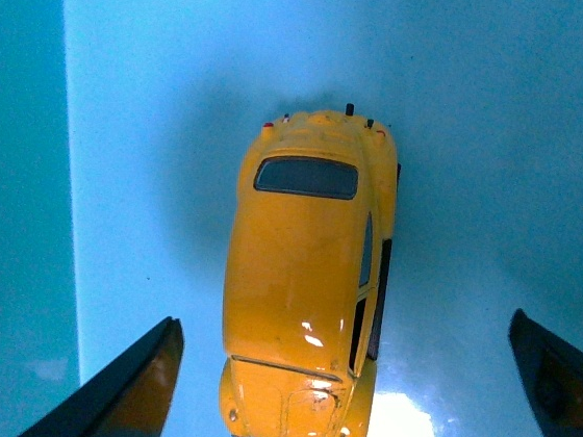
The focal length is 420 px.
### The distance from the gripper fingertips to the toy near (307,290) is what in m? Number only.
0.014

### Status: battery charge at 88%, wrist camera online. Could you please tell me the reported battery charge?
88%

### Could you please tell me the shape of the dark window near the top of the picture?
It is a wide, rounded rectangle.

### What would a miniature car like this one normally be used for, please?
Playing with or displaying

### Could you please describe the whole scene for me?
A small yellow-orange model car is seen from above on a light blue surface, with a teal strip along the left side. Dark, blurry gripper tips reach in at the lower left and lower right. A bright patch of reflected light shows near the bottom.

